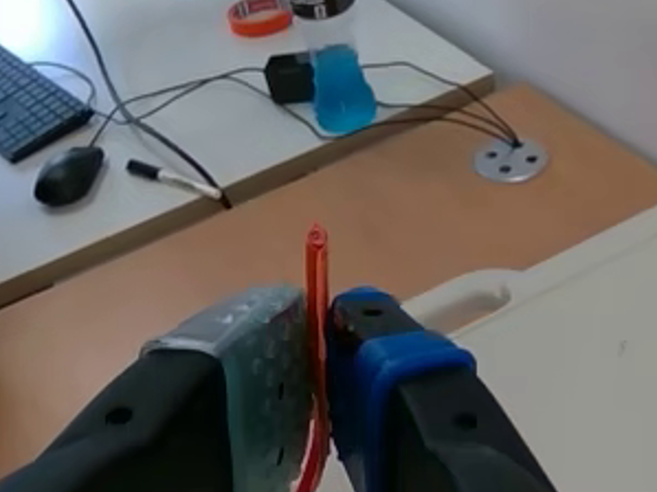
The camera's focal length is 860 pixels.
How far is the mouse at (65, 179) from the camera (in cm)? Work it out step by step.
Real size ~ 8.7 cm
Endpoints: (43, 202), (97, 148)
Size in pixels = sqrt((97 - 43)**2 + (202 - 148)**2) = 76 px
Depth = focal length * real size / size in pixels = 860 * 8.7 / 76 = 98.4 cm
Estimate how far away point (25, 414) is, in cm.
71.6
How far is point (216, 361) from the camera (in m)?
0.101
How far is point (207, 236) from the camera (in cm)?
86.2
